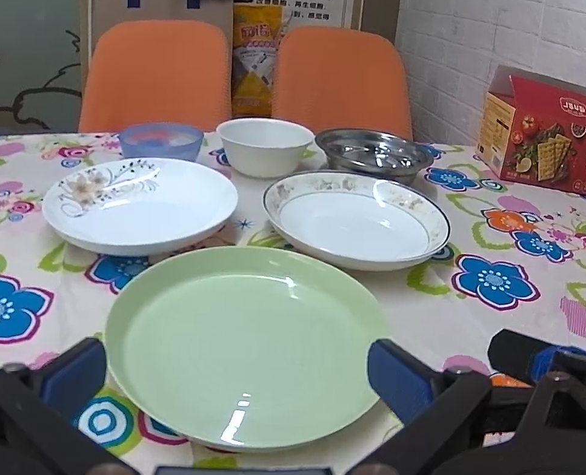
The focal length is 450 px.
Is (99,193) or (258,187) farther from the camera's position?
(258,187)

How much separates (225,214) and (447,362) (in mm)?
215

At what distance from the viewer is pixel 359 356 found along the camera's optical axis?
285mm

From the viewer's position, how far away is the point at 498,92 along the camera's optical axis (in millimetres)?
650

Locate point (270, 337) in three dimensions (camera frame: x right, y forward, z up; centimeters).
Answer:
(-1.4, 29.1, -6.5)

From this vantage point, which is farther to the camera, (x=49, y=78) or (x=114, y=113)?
(x=49, y=78)

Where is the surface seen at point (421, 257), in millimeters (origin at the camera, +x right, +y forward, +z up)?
(100, 342, -15)

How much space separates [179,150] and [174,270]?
19.1 centimetres

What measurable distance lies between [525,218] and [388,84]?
0.706m

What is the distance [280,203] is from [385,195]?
0.386ft

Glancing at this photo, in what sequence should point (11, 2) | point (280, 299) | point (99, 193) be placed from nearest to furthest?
point (280, 299) < point (99, 193) < point (11, 2)

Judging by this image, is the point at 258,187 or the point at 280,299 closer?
the point at 280,299

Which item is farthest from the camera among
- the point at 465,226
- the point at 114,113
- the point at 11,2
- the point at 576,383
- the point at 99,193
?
the point at 11,2

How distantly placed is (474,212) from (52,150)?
0.546 m

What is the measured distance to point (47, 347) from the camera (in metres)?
0.251

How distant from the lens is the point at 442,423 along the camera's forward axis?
76 mm

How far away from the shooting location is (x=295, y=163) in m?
0.514

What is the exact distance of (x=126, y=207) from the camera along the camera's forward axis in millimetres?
421

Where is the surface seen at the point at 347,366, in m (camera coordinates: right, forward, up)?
(0.035, 0.276, -0.081)

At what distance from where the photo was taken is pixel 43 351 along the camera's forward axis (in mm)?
248

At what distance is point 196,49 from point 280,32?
515 mm

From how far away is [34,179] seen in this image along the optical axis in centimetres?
46.0

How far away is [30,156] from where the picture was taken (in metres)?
0.518
